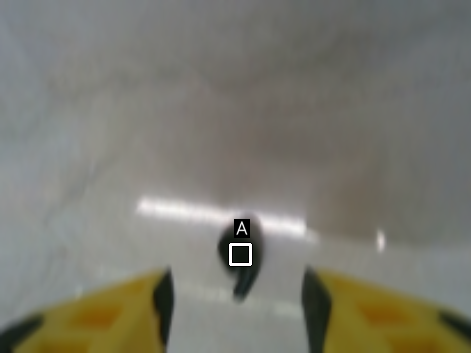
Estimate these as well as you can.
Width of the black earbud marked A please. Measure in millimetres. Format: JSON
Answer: {"value_mm": 17}
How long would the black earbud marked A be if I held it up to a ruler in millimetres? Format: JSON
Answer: {"value_mm": 26}
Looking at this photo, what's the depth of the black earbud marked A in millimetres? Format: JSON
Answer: {"value_mm": 107}
